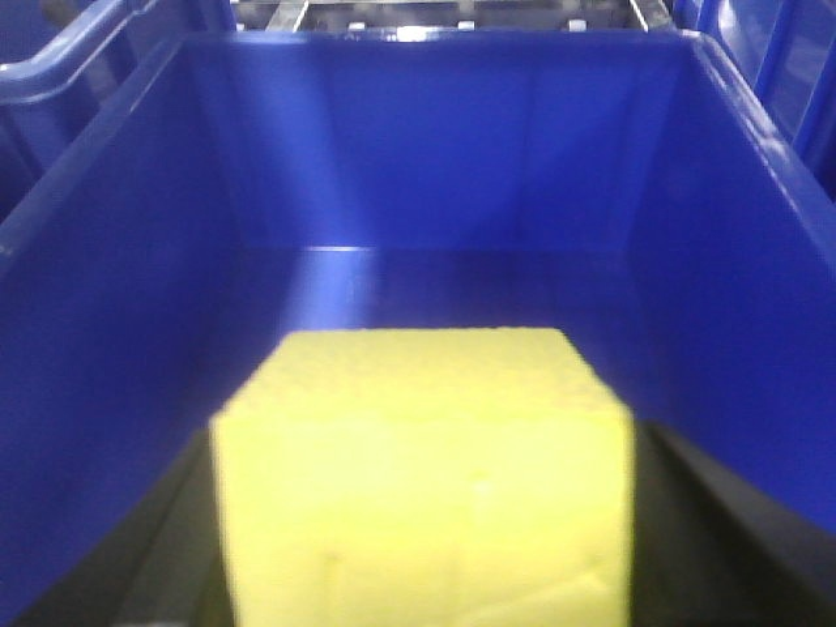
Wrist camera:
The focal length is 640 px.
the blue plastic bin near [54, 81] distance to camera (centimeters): 34.3
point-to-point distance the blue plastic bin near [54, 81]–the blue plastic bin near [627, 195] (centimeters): 38.5
